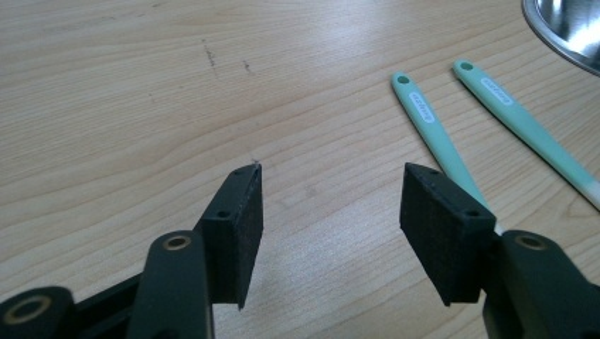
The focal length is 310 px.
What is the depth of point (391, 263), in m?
0.145
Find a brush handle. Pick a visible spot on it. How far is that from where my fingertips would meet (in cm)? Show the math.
Where the fingertips would meet: at (326, 190), depth: about 11.4 cm
Brush handle: at (432, 133), depth: about 17.4 cm
Forward = object depth - fingertip depth = 17.4 - 11.4 = 6.0 cm
Right of the fingertips: about 6.5 cm
Down from the fingertips: about -2.8 cm
Distance = sqrt(forward^2 + right^2 + down^2) = sqrt(6.0^2 + 6.5^2 + (-2.8)^2) = 9.3 cm
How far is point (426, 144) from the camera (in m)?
0.177
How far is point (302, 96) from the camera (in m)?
0.195
